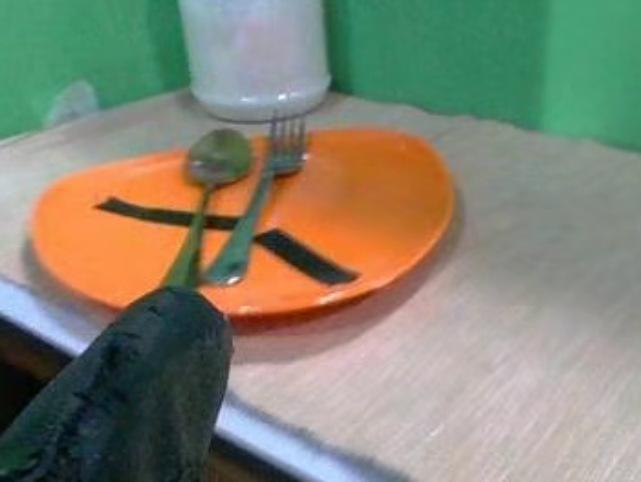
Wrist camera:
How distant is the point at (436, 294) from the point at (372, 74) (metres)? 0.311 metres.
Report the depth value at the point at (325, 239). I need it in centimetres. 40.0 centimetres.
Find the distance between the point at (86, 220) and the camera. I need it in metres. 0.437 metres.
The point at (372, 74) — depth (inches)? 24.4 inches.
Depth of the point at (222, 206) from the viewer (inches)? 17.7 inches.
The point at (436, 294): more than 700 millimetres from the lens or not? No.
